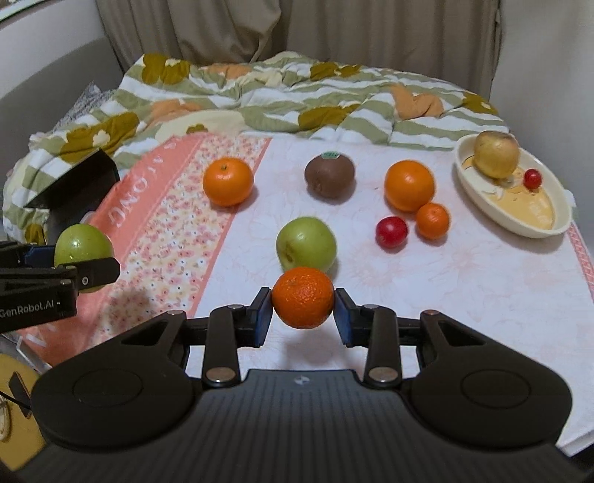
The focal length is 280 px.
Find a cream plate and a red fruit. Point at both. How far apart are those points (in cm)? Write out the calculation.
Cream plate: pixel (481, 195), depth ≈ 25.9 cm
Red fruit: pixel (390, 230), depth ≈ 25.1 cm
Offset across the image ≈ 12.3 cm
Depth offset = 25.9 - 25.1 = 0.8 cm
Straight-line distance = sqrt(offset across the image^2 + depth offset^2) = sqrt(12.3^2 + 0.8^2) = 12.3 cm
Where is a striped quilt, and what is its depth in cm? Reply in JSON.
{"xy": [287, 94], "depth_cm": 87.7}
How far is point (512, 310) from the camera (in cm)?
20.5
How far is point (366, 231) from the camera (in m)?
0.28
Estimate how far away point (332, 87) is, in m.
0.95
